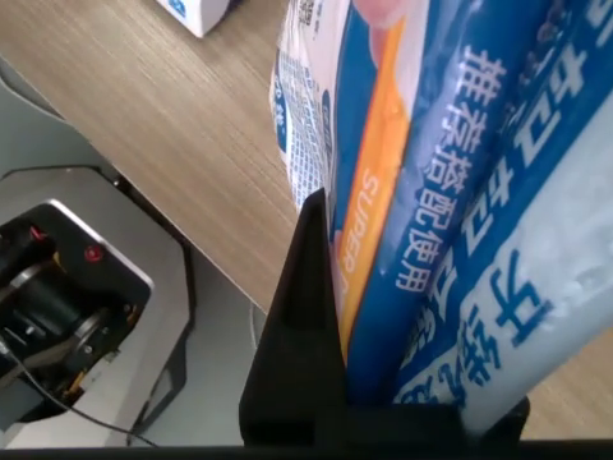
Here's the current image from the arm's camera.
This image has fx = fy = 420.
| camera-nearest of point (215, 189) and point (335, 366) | point (335, 366) |
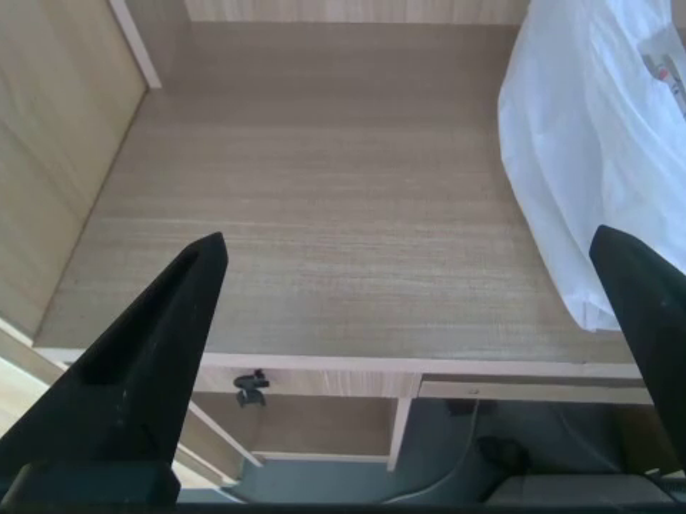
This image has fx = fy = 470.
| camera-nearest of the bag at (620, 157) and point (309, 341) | the bag at (620, 157) |
